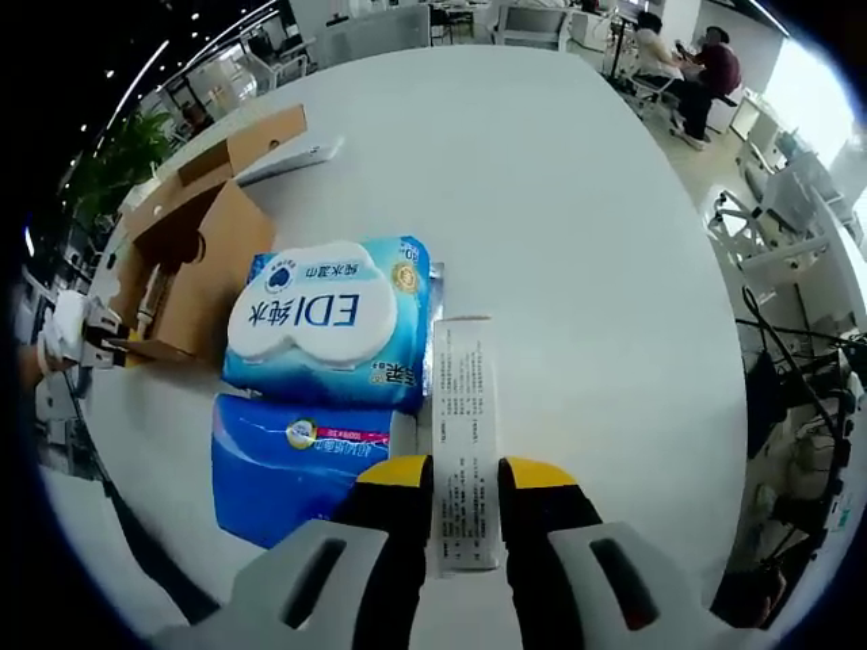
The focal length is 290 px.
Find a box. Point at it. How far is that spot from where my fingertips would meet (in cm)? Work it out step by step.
Where the fingertips would meet: pixel (474, 448), depth ≈ 12.8 cm
Box: pixel (468, 540), depth ≈ 9.8 cm
Forward = object depth - fingertip depth = 9.8 - 12.8 = -3.0 cm
Right of the fingertips ≈ -0.4 cm
Down from the fingertips ≈ 3.4 cm
Distance = √(forward² + right² + down²) = √((-3.0)² + (-0.4)² + 3.4²) = 4.6 cm
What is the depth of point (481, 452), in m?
0.114
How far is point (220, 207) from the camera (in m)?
0.163
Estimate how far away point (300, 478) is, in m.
0.113
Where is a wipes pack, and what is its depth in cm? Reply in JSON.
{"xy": [329, 317], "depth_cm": 13.6}
